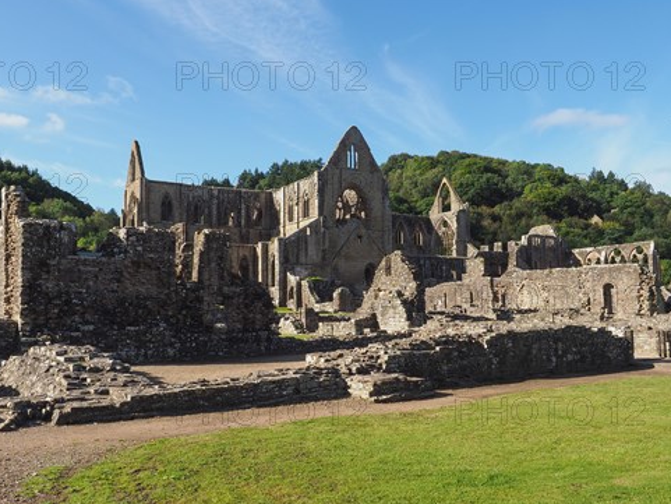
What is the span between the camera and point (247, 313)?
803 inches

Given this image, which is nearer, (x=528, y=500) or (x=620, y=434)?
(x=528, y=500)

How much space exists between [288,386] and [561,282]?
87.3 feet

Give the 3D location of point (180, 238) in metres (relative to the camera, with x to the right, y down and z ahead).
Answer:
(-5.20, -0.47, 22.25)

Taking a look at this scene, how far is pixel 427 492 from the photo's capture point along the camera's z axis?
21.6ft

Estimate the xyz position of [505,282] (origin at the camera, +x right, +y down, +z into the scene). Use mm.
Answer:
(10044, 1823, 39852)

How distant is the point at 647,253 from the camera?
201ft

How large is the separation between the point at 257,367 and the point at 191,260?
6.45 metres

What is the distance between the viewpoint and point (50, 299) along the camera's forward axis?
16820mm

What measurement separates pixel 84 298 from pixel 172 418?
8.11 metres

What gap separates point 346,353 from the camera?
1447 cm

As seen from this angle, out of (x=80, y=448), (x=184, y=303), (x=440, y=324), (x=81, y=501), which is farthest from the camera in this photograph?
(x=440, y=324)

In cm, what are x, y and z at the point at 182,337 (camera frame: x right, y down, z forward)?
(-435, 241, 1875)

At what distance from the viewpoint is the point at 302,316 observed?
31098 millimetres

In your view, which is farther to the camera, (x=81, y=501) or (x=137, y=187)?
(x=137, y=187)

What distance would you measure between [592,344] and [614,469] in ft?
37.7

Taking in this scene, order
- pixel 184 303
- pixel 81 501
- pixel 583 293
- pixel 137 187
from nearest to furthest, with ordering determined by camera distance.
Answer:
pixel 81 501
pixel 184 303
pixel 583 293
pixel 137 187

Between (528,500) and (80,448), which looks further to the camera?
(80,448)

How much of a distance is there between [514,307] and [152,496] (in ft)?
106

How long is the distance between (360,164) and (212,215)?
15.9m

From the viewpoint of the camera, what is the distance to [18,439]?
29.0ft

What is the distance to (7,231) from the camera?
17.7m

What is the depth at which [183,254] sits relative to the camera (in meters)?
20.5
